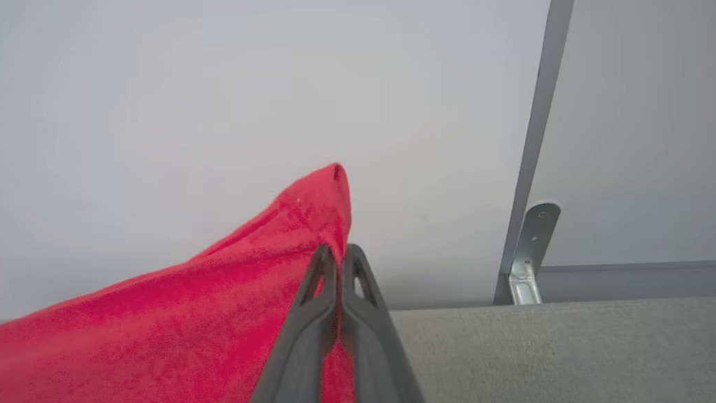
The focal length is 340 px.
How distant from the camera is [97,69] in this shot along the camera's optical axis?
0.288 metres

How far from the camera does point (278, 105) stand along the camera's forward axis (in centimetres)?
31.6

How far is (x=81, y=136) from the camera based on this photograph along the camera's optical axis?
33.5 centimetres

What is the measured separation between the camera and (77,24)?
264mm

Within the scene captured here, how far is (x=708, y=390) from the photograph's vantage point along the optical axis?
235mm

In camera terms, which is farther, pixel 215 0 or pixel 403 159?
pixel 403 159

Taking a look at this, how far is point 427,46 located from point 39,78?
0.356 metres

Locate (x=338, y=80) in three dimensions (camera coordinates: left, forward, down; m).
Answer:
(0.018, 0.301, -0.107)

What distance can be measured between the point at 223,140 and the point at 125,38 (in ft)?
0.393

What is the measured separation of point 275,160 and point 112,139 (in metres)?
0.171

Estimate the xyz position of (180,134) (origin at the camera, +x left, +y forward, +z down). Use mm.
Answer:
(182, 337, -68)

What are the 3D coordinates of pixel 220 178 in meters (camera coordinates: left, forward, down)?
(0.156, 0.379, -0.025)

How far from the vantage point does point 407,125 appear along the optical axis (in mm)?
334

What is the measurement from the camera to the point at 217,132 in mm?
335

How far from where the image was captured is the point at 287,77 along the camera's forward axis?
29.8 centimetres

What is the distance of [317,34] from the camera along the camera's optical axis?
0.899ft

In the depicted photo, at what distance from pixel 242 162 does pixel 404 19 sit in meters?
0.213

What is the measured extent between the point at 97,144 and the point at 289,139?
0.208m

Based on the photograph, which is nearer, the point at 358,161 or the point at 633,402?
the point at 633,402

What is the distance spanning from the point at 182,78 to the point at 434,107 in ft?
0.762
